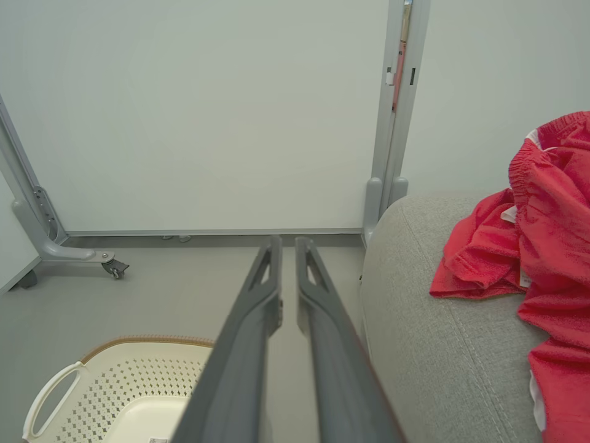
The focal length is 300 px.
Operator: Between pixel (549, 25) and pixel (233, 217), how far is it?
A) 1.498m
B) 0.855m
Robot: B)
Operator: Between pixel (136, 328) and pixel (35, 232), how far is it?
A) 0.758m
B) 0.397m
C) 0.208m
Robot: B)
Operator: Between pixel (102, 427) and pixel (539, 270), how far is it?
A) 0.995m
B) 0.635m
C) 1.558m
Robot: B)
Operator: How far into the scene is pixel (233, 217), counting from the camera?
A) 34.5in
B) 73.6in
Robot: A)
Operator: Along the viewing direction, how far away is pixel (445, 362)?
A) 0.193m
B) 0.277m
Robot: B)
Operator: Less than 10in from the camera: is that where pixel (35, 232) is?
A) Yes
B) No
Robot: B)
